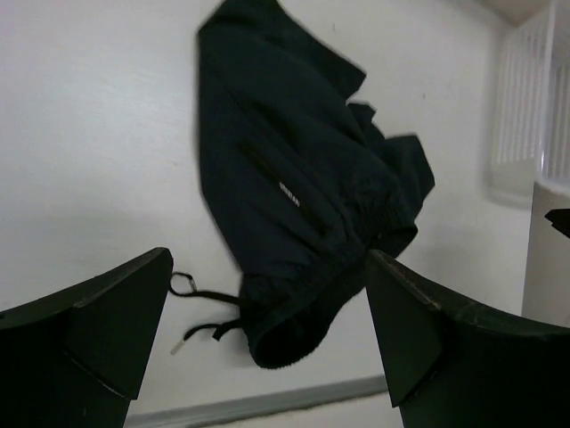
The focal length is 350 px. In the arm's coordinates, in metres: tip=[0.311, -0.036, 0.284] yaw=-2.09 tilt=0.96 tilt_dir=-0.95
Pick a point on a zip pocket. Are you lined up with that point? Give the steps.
Zip pocket: at (268, 171)
Spot straight below the gripper: (148, 222)
Offset right in the picture ~ 0.139 m
Offset up in the picture ~ 0.061 m
Picture right, in the arm's axes = (cos(yaw), sin(yaw)) = (cos(-2.09), sin(-2.09)) = (-0.496, -0.868)
Picture up, in the arm's axes = (-sin(yaw), cos(yaw)) = (0.868, -0.496)
Move = offset right * picture right + offset up * picture up = 0.139 * (-0.496, -0.868) + 0.061 * (0.868, -0.496) = (-0.016, -0.151) m
Goal = tip + move = (0.311, -0.036) + (-0.016, -0.151) = (0.295, -0.187) m
Distance to move = sqrt((-0.016)**2 + (-0.151)**2) = 0.152 m
Lined up (within 0.02 m)? 0.152 >= 0.02, so no
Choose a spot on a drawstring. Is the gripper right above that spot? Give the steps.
Drawstring: at (224, 327)
Spot straight below the gripper: (148, 222)
Offset right in the picture ~ 0.082 m
Offset up in the picture ~ -0.127 m
Picture right, in the arm's axes = (cos(yaw), sin(yaw)) = (cos(-2.09), sin(-2.09)) = (-0.496, -0.868)
Picture up, in the arm's axes = (-sin(yaw), cos(yaw)) = (0.868, -0.496)
Move = offset right * picture right + offset up * picture up = 0.082 * (-0.496, -0.868) + (-0.127) * (0.868, -0.496) = (-0.151, -0.008) m
Goal = tip + move = (0.311, -0.036) + (-0.151, -0.008) = (0.160, -0.044) m
Distance to move = sqrt((-0.151)**2 + (-0.008)**2) = 0.151 m
Lined up (within 0.02 m)? 0.151 >= 0.02, so no
